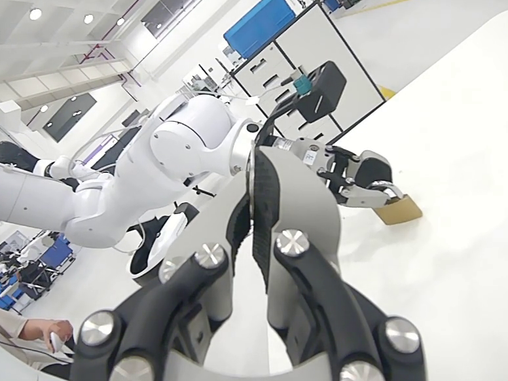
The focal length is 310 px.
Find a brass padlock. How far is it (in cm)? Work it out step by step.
Location: (401, 210)
Edge pixels: (379, 217), (403, 193)
Size in pixels = √((403 - 379)² + (217 - 193)²) = 34 px
Real size ≈ 3.8 cm
Distance from the camera = focal length · real size / size in pixels = 310 · 3.8 / 34 = 34.6 cm
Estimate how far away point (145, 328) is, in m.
0.067
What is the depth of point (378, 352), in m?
0.066
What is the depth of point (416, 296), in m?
0.277
